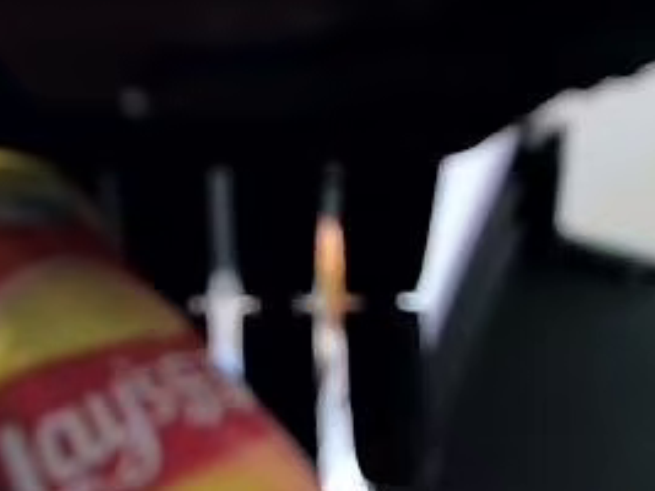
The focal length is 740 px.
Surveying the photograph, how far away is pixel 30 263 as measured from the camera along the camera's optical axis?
76mm

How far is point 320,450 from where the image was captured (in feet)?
0.422

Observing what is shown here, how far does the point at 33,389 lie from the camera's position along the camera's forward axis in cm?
6.7

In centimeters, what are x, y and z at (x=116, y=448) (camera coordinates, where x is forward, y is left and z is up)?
(7.1, 2.1, -2.0)

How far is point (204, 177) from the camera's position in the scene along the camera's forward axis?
0.102 meters

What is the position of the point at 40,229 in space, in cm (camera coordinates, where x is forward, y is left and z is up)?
(8.0, 3.2, 0.2)

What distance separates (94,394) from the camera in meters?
0.073

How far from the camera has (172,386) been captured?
3.07 inches

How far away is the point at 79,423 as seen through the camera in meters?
0.069

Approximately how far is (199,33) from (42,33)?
0.47 inches

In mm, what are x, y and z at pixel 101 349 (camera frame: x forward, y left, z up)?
(74, 24, -11)

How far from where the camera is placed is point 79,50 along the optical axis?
0.058 m

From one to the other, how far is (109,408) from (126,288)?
0.048 feet

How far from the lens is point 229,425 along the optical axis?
7.9 centimetres

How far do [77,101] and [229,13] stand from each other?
0.058 ft
